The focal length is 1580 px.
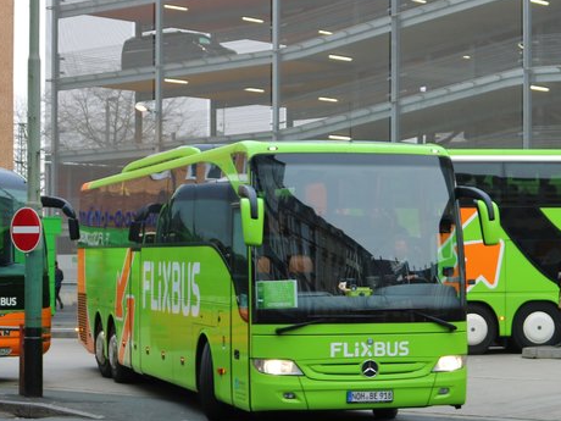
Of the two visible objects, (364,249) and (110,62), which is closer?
(364,249)

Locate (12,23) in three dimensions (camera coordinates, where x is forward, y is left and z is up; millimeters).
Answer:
(73876, 12447, 8681)

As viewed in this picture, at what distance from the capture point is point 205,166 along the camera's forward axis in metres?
20.5

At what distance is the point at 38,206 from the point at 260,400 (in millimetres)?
6596

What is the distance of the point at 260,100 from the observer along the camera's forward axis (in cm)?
6019

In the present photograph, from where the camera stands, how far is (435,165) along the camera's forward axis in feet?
60.8

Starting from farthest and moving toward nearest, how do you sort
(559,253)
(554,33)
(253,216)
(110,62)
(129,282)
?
(110,62) > (554,33) > (559,253) > (129,282) > (253,216)

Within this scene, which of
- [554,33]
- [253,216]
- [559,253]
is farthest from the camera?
[554,33]

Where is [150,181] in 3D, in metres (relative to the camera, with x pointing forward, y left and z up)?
(23.90, 1.96, 0.44)

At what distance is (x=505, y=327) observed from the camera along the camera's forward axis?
106 ft

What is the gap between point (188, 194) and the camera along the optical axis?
20.8 meters

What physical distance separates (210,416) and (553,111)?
2923 cm

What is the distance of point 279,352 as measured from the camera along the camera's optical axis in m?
17.7

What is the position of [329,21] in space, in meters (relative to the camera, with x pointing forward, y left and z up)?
(53.99, -1.69, 6.47)

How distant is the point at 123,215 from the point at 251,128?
30703mm

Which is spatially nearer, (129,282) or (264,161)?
(264,161)

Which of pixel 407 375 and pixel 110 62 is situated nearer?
pixel 407 375

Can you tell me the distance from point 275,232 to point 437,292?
1994mm

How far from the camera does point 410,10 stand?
4926 cm

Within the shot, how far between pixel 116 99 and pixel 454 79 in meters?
18.5

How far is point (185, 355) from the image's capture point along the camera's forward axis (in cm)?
2071

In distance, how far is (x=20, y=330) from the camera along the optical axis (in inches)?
1073

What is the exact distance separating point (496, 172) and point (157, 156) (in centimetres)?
1011
